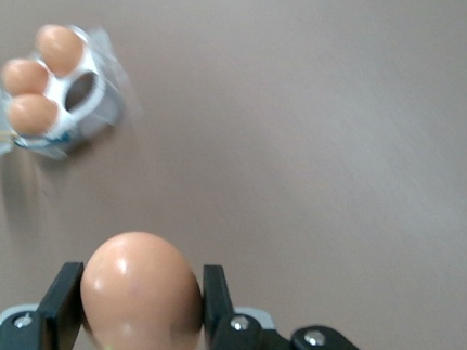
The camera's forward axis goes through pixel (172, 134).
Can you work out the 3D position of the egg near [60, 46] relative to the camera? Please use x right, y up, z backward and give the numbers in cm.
[-9.9, 7.8, -36.9]
